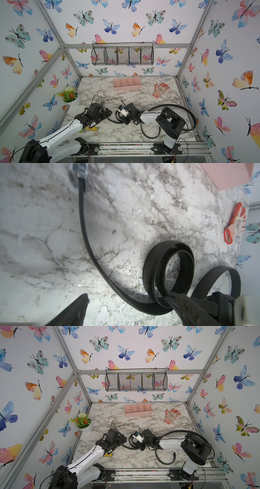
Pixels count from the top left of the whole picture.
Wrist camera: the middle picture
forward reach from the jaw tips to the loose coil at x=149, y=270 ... 7.0 centimetres
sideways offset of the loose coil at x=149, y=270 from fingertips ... right by 3.3 centimetres
